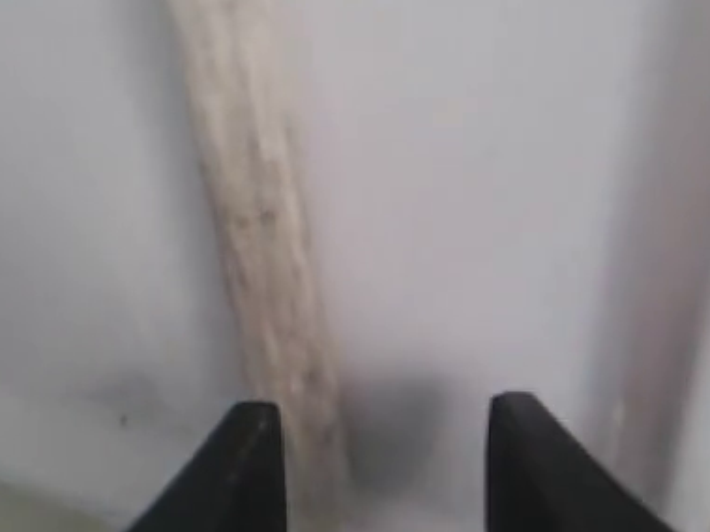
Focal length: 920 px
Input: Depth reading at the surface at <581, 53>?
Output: 11.3 centimetres.
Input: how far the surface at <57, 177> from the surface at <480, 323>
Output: 7.7 centimetres.
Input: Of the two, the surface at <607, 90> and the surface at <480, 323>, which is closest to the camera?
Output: The surface at <607, 90>.
